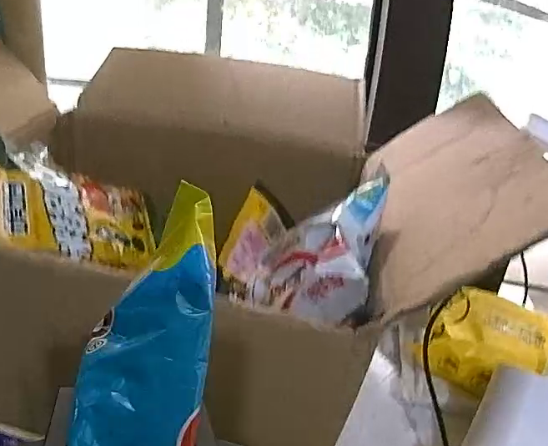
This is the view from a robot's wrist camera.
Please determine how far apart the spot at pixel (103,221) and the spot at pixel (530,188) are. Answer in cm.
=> 27.9 cm
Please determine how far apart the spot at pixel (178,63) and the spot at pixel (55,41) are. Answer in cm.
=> 172.9 cm
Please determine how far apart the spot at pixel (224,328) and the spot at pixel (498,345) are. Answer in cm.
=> 22.6 cm
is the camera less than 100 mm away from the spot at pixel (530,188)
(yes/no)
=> no
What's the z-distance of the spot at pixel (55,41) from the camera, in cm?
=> 190.6 cm
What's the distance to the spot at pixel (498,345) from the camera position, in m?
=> 0.341 m
